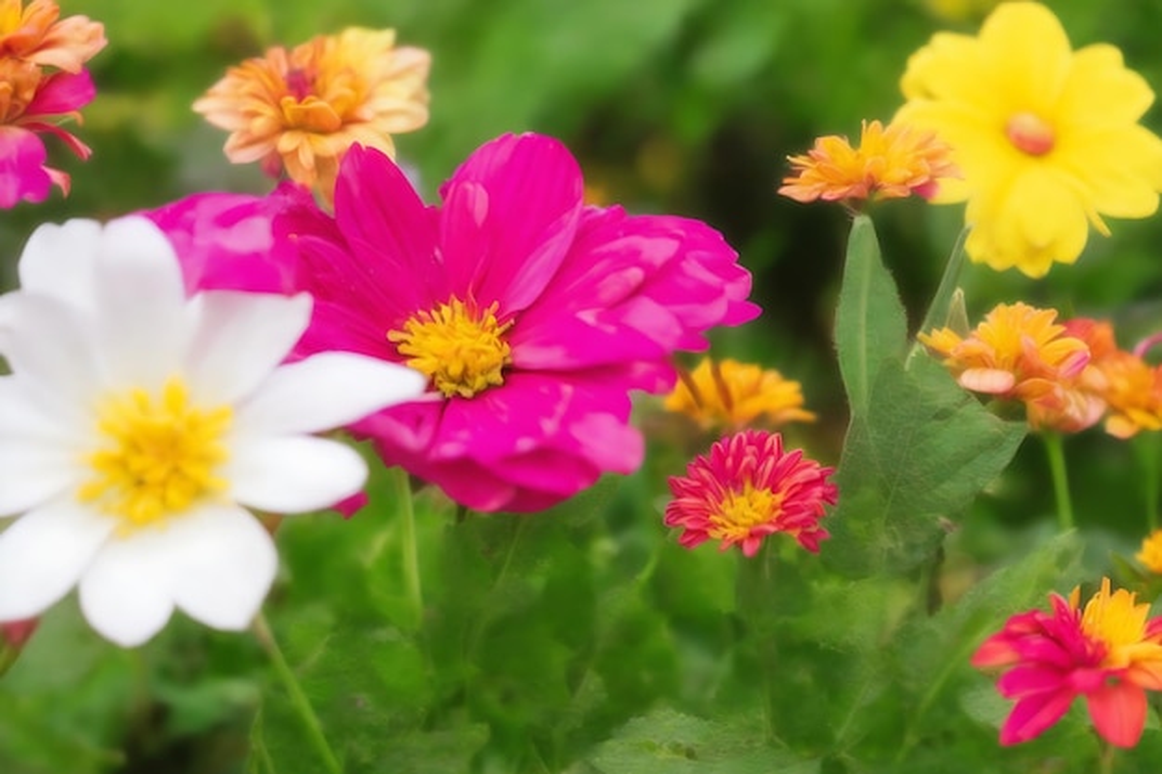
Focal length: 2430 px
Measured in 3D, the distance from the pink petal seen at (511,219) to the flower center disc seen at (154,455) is 7.7cm.
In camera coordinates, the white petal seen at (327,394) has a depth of 32.9cm.
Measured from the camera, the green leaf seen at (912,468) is 37.9cm away.
